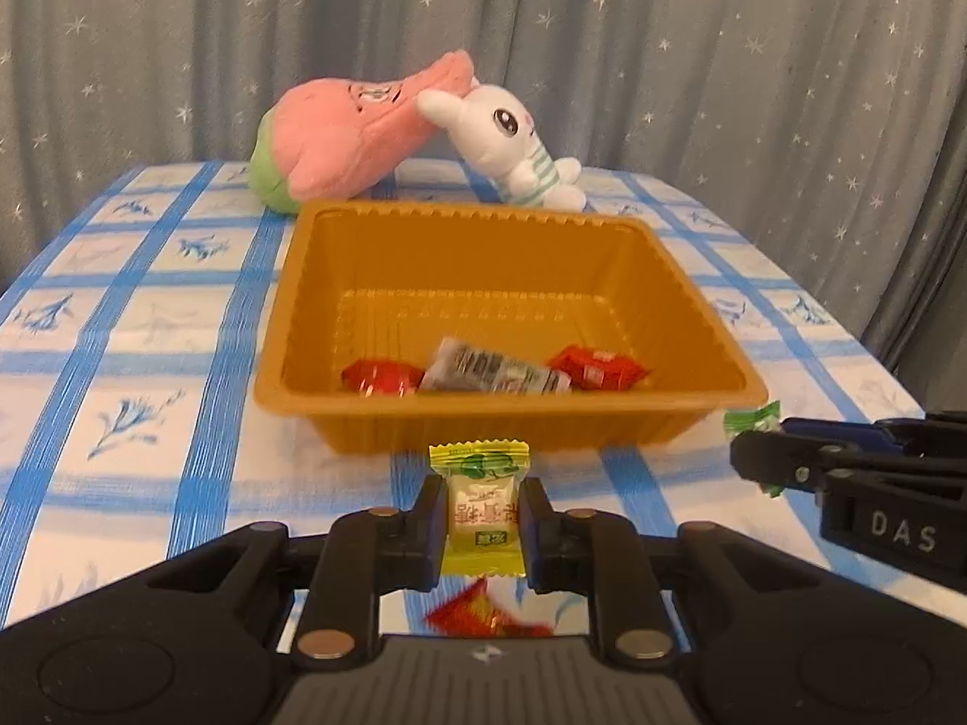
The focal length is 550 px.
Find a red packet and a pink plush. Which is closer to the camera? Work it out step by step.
Red packet: pixel (599, 370), depth ≈ 33.4 cm
Pink plush: pixel (336, 134), depth ≈ 45.0 cm
Compare the depths: 33.4 < 45.0
Closer: red packet
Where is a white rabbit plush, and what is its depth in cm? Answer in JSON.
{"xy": [490, 124], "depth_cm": 46.8}
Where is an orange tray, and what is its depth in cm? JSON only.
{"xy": [376, 278], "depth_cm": 40.3}
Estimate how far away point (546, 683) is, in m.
0.054
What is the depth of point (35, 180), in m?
0.592
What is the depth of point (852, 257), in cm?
100.7
